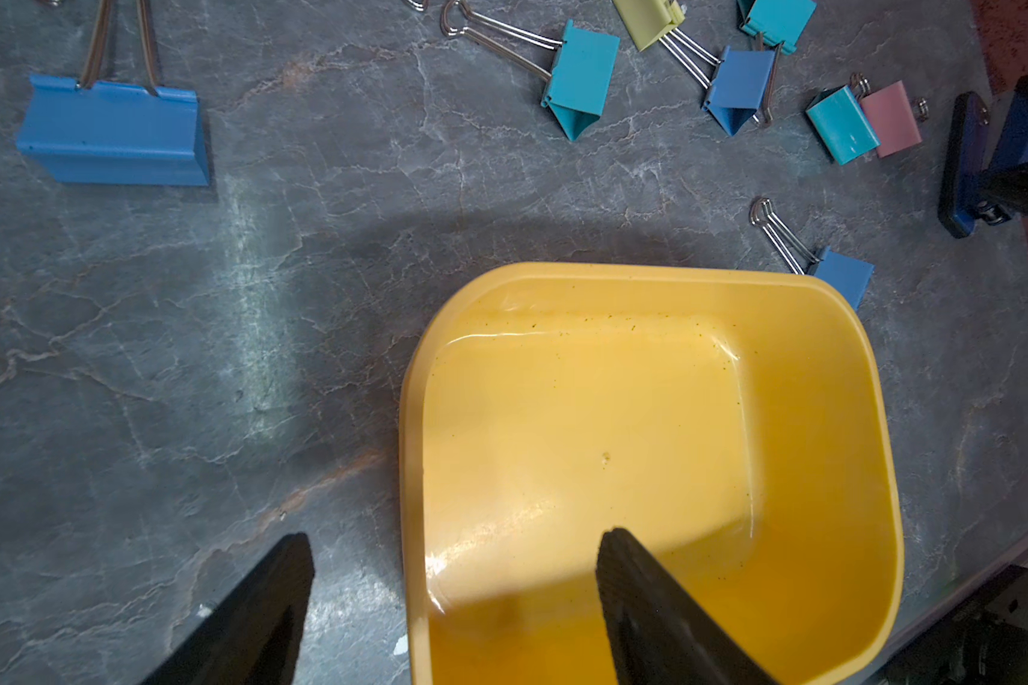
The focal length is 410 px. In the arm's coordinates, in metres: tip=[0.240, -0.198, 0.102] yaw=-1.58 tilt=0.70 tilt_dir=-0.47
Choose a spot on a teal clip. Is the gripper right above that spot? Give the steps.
Teal clip: at (774, 4)
Spot straight below the gripper: (421, 512)
Offset right in the image ≈ 0.268 m
Offset up in the image ≈ 0.287 m
Image right, in the arm's axes = (cos(yaw), sin(yaw)) = (cos(-1.58), sin(-1.58)) = (-0.009, -1.000)
Image up, in the arm's axes = (-sin(yaw), cos(yaw)) = (1.000, -0.009)
Move = offset right × image right + offset up × image up = 0.268 × (-0.009, -1.000) + 0.287 × (1.000, -0.009) = (0.285, -0.271) m
New position = tip + move = (0.240, -0.198) + (0.285, -0.271) = (0.525, -0.469) m
Length of the move = √(0.285² + (-0.271)²) = 0.393 m
Lined up (within 0.02 m)? 0.393 ≥ 0.02, so no
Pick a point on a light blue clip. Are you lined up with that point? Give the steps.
Light blue clip: at (834, 112)
Spot straight below the gripper: (421, 512)
Offset right in the image ≈ 0.329 m
Offset up in the image ≈ 0.225 m
Image right, in the arm's axes = (cos(yaw), sin(yaw)) = (cos(-1.58), sin(-1.58)) = (-0.009, -1.000)
Image up, in the arm's axes = (-sin(yaw), cos(yaw)) = (1.000, -0.009)
Move = offset right × image right + offset up × image up = 0.329 × (-0.009, -1.000) + 0.225 × (1.000, -0.009) = (0.222, -0.331) m
New position = tip + move = (0.240, -0.198) + (0.222, -0.331) = (0.462, -0.529) m
Length of the move = √(0.222² + (-0.331)²) = 0.399 m
Lined up (within 0.02 m)? 0.399 ≥ 0.02, so no
